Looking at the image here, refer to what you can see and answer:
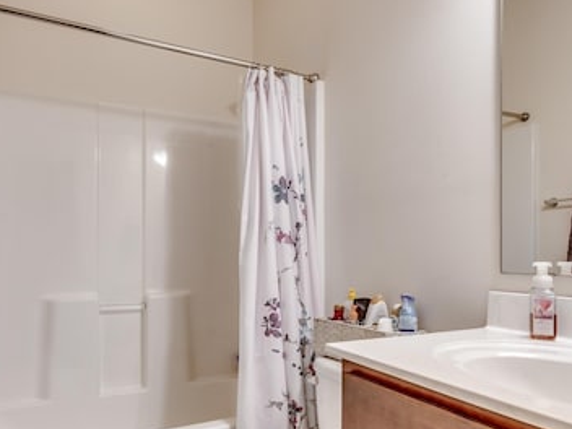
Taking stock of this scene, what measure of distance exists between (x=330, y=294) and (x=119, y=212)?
1.14m

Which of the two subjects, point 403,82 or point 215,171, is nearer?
point 403,82

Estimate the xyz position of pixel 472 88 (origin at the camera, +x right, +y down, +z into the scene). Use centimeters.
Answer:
(52, -35, 133)

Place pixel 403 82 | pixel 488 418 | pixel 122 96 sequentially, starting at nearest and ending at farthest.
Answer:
pixel 488 418 → pixel 403 82 → pixel 122 96

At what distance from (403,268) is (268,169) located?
617mm

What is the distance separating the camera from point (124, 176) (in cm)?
224

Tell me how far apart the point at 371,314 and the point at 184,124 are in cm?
151

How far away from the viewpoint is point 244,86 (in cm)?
183

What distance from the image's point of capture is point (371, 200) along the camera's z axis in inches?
65.5

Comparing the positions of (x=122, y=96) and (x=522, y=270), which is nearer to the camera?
(x=522, y=270)

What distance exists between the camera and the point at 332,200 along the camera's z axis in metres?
1.87

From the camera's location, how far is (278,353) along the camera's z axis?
5.39 ft

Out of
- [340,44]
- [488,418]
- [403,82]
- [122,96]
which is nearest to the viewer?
[488,418]

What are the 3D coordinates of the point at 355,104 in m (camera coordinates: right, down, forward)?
(0.26, -0.41, 1.78)

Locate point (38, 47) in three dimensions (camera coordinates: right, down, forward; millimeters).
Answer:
(-1154, -763, 2118)

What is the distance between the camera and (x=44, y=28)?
6.99ft

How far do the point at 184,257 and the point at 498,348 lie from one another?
1727mm

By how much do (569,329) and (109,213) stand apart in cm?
193

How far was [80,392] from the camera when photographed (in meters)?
1.95

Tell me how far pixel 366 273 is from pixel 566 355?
0.81 m

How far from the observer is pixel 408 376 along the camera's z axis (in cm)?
73

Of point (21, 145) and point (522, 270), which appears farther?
point (21, 145)

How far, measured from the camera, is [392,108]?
1606 millimetres
